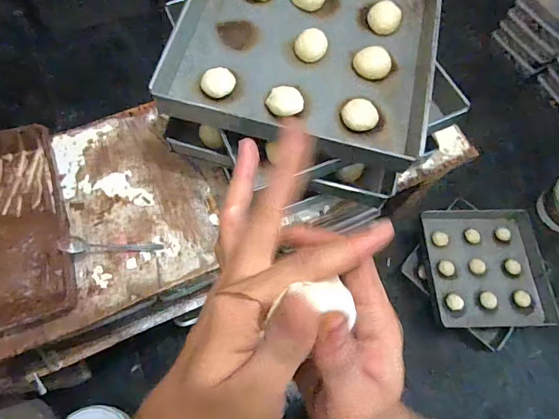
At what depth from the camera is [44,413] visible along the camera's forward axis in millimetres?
1283

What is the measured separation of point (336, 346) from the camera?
0.705 feet

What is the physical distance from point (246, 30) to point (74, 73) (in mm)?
1469

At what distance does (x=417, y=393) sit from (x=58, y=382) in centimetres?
122.4

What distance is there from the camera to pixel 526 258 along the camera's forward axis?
5.370 ft

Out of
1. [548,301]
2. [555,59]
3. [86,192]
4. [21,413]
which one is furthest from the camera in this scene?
[555,59]

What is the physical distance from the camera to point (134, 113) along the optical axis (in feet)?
2.892

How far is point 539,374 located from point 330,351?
165.9 centimetres

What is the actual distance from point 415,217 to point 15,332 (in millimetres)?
1345

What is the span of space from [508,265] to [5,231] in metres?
1.644

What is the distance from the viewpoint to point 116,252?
76.1 centimetres

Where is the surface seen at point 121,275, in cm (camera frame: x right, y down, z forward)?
(-29.0, 12.0, 75.0)

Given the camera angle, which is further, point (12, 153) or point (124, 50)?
point (124, 50)

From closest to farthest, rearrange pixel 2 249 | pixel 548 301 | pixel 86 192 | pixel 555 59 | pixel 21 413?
1. pixel 2 249
2. pixel 86 192
3. pixel 21 413
4. pixel 548 301
5. pixel 555 59

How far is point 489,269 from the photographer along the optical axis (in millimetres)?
1622

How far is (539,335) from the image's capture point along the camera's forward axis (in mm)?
1546

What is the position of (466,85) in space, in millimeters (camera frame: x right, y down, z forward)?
(1008, -677, 2287)

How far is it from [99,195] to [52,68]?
1.396 m

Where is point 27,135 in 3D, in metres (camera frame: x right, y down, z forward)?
(-0.496, -0.145, 0.784)

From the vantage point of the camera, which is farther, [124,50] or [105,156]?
[124,50]

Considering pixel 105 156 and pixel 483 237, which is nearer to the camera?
pixel 105 156

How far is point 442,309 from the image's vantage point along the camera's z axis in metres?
1.558

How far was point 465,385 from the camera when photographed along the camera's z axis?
1.527 metres
